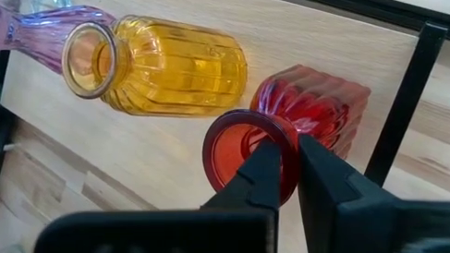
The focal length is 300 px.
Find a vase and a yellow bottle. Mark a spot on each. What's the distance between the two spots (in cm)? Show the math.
Vase: pixel (310, 103), depth ~ 13.3 cm
Yellow bottle: pixel (162, 67), depth ~ 15.2 cm
Difference in the image plane ~ 7.4 cm
Depth difference = 15.2 - 13.3 = 1.9 cm
Distance = sqrt(difference in the image plane**2 + depth difference**2) = sqrt(7.4**2 + 1.9**2) = 7.6 cm
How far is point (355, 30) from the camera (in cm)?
19.7
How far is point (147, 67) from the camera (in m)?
0.147
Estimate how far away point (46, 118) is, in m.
0.317
